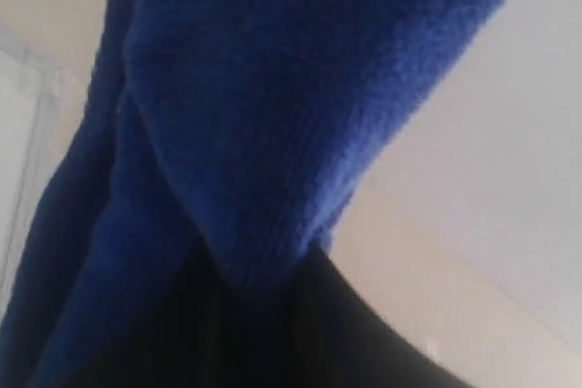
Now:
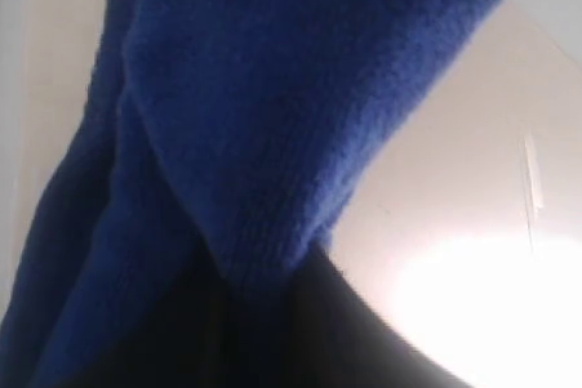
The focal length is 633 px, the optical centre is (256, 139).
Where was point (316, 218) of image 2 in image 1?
moved
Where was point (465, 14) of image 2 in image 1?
moved
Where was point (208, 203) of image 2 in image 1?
moved
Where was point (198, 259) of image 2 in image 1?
on the gripper
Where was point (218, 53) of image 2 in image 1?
moved
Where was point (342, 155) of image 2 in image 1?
moved
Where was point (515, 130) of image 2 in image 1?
[416, 332]
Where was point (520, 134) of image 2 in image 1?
[421, 336]
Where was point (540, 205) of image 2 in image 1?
out of view
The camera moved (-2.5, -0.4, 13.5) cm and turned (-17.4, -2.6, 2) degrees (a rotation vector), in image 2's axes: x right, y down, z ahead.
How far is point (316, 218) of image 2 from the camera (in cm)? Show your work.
Match in image 1: it moved, so can't triangulate
Depth ≈ 9.9 cm
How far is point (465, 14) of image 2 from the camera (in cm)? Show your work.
Match in image 1: it moved, so can't triangulate
Depth ≈ 9.6 cm
